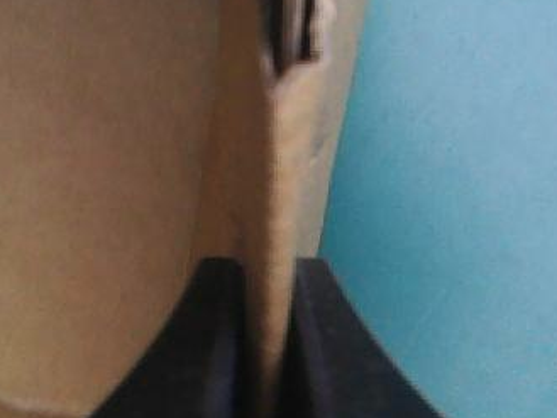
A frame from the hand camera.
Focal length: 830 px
> what depth is the spot at pixel (168, 263) at
Give it in mm.
Roughly 211mm from the viewpoint.
> what depth is the spot at pixel (33, 156) at
Give it in mm.
Roughly 203mm from the viewpoint.
> what depth is the spot at pixel (158, 347) at
Give it in mm.
Roughly 95mm from the viewpoint.
